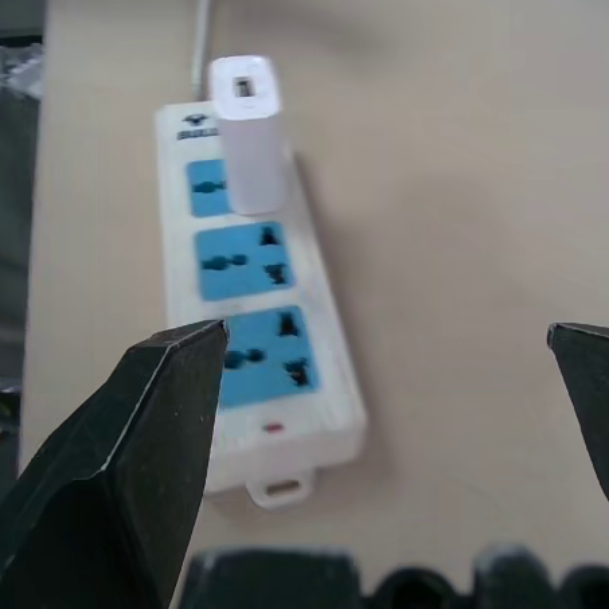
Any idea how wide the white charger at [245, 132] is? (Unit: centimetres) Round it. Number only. 2
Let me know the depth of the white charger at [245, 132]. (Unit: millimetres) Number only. 187
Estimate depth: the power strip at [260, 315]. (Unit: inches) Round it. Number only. 7
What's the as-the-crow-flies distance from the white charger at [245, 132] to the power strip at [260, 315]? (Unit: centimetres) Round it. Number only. 6
